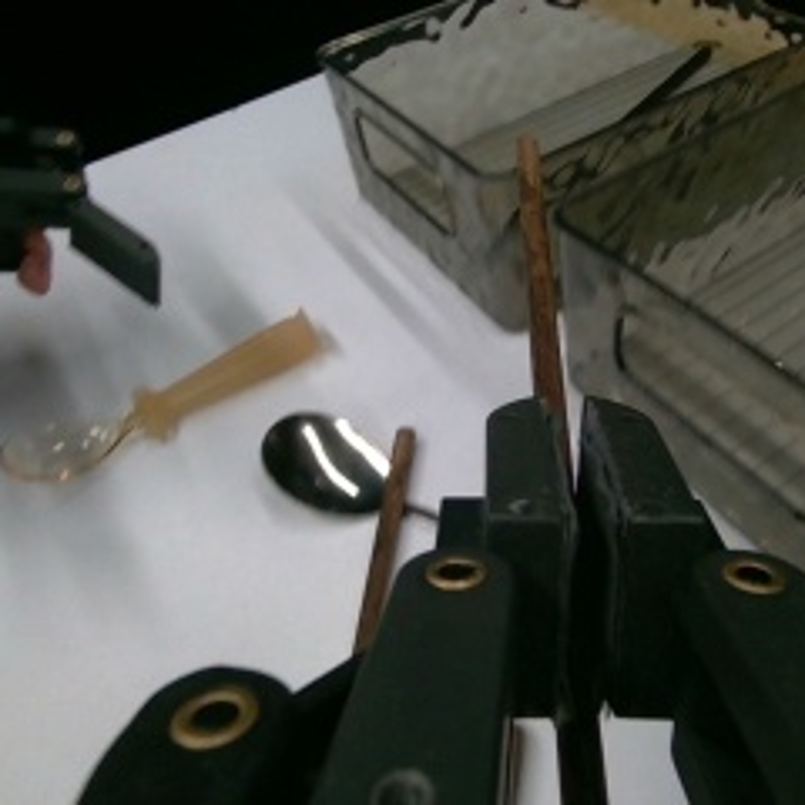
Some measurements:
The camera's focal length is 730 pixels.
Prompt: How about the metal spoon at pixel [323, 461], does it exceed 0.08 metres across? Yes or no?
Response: No

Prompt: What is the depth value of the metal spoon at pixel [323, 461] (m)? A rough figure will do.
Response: Approx. 0.26 metres

